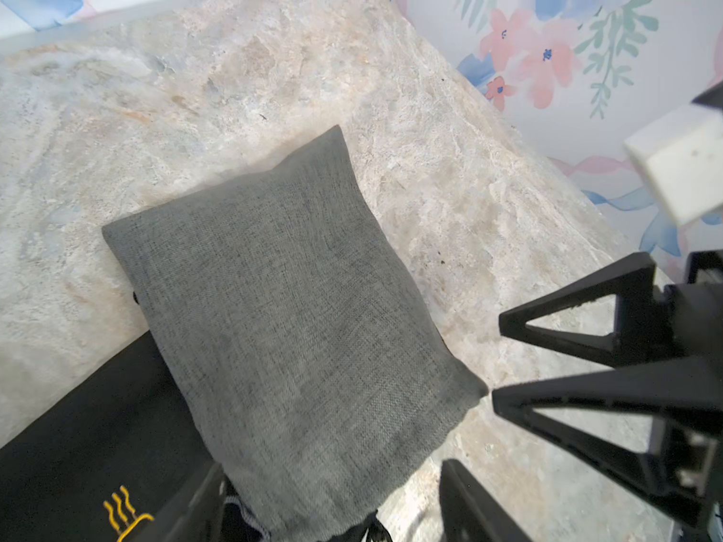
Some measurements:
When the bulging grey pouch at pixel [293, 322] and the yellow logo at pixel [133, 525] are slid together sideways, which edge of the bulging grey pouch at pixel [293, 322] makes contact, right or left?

left

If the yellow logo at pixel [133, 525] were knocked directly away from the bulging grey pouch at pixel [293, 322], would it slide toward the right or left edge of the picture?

left

